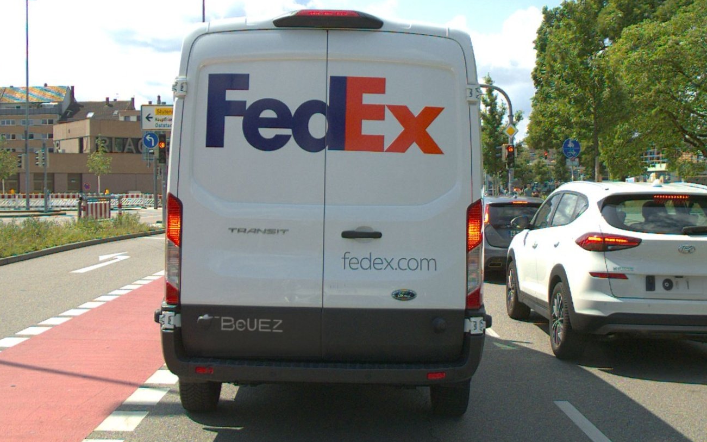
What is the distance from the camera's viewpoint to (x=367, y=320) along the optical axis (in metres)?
5.10

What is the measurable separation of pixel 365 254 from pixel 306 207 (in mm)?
438

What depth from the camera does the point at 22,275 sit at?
1514cm

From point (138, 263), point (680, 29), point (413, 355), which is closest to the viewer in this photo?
point (413, 355)

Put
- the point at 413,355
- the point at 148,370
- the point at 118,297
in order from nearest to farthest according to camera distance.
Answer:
1. the point at 413,355
2. the point at 148,370
3. the point at 118,297

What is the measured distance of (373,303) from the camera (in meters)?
5.11

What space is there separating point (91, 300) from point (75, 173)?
230ft

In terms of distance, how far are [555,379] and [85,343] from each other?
4.63 m

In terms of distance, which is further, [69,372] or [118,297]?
[118,297]

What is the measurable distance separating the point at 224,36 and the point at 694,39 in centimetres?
2781

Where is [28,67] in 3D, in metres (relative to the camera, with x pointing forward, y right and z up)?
(52.06, -19.40, 8.76)

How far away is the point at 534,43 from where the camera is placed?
239 feet

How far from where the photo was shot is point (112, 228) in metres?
25.2

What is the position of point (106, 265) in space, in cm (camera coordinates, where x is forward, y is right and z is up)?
(1727, -486, -83)

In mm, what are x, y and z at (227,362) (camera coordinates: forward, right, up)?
(5038, -718, -769)

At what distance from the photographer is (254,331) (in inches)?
202

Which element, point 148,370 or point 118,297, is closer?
point 148,370

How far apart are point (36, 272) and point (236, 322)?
1166 centimetres

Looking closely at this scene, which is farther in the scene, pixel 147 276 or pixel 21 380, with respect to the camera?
pixel 147 276

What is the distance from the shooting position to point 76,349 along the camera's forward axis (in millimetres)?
8365

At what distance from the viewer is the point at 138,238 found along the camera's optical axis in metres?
26.0

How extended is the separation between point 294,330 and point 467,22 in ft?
6.62

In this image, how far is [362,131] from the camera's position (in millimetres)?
5158
